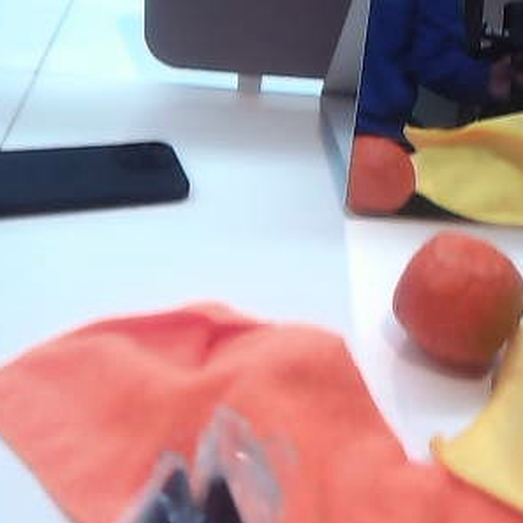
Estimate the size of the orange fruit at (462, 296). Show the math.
Actual span ~ 6.9 cm
Endpoints: (421, 348), (499, 250)
Apparent span = sqrt((499 - 421)**2 + (348 - 250)**2) = 125 px
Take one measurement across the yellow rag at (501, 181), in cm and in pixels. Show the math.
Actual span ~ 8.2 cm
Endpoints: (493, 118), (508, 225)
Apparent span = sqrt((508 - 493)**2 + (225 - 118)**2) = 108 px
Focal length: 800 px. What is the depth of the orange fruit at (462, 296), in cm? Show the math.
Distance = focal length * actual span / apparent span = 800 * 6.9 / 125 = 44.2 cm
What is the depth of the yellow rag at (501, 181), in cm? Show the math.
Distance = focal length * actual span / apparent span = 800 * 8.2 / 108 = 60.7 cm
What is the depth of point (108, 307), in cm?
47.6
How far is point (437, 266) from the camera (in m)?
0.43
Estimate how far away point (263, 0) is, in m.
0.71
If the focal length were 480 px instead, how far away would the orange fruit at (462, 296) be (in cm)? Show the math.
Distance = focal length * actual span / apparent span = 480 * 6.9 / 125 = 26.5 cm
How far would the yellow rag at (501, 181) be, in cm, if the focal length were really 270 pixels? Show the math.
Distance = focal length * actual span / apparent span = 270 * 8.2 / 108 = 20.5 cm
